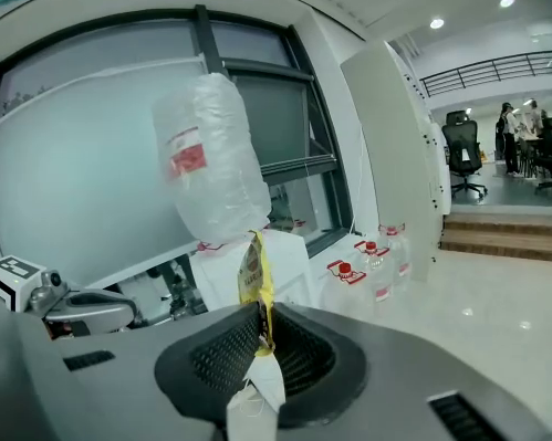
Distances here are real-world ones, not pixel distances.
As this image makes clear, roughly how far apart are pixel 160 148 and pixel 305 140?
1339mm

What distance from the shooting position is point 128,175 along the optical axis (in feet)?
2.265

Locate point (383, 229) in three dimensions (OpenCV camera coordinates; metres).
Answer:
(0.876, 0.073, 1.248)

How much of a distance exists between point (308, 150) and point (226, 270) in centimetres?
141.2

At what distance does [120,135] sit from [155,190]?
387mm

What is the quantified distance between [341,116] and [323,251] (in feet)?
3.907

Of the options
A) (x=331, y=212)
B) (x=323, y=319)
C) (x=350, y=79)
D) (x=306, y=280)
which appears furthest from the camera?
(x=331, y=212)

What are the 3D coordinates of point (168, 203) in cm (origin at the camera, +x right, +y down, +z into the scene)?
(-59.3, -9.2, 81.9)

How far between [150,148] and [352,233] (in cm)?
177.5

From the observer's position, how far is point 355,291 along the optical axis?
77.8 centimetres

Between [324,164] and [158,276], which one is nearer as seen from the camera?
[158,276]

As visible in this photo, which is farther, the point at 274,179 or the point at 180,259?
the point at 274,179

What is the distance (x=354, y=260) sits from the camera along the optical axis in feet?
3.696

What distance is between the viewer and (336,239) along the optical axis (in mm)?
1530

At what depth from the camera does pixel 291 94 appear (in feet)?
4.279

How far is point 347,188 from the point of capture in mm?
1512

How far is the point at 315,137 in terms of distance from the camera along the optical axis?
1.521 m

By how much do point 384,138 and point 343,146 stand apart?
1.247ft

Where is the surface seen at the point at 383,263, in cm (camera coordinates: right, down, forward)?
(69.0, 27.6, 96.5)

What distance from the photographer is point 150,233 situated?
0.775m

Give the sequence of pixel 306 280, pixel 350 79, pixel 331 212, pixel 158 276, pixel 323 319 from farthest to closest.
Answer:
pixel 331 212 > pixel 350 79 > pixel 158 276 > pixel 306 280 > pixel 323 319

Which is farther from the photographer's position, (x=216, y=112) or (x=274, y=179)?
(x=274, y=179)

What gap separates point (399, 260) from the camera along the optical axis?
3.541 feet
